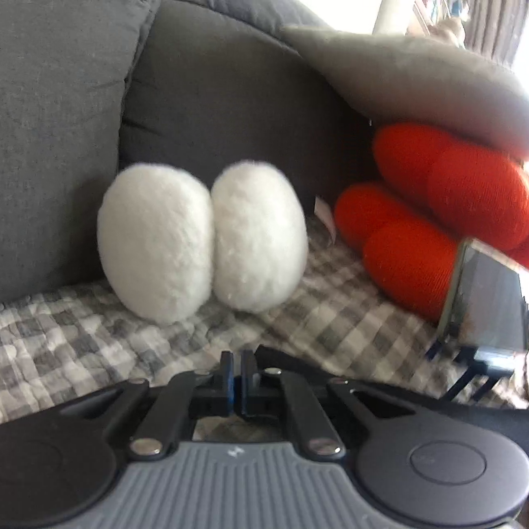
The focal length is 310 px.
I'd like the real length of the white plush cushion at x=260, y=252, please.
4.2 in.
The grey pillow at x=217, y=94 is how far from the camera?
11.0 in.
